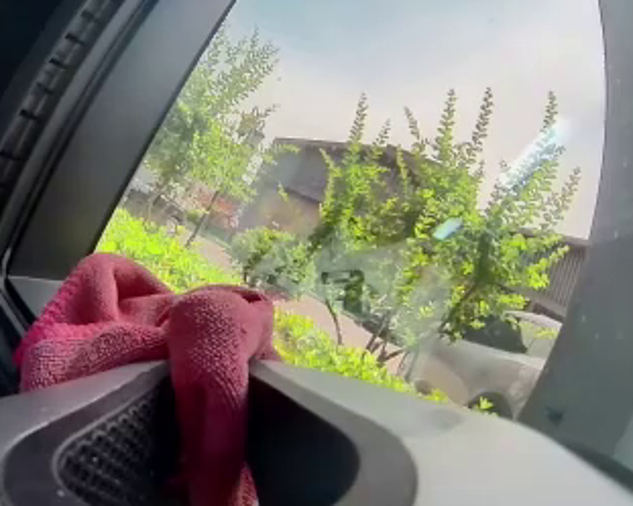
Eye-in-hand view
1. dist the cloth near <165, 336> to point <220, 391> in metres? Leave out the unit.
0.026
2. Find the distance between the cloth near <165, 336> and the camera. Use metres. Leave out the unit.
0.088
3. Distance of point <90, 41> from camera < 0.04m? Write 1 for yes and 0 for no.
0
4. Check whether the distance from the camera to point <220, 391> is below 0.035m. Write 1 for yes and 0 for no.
0
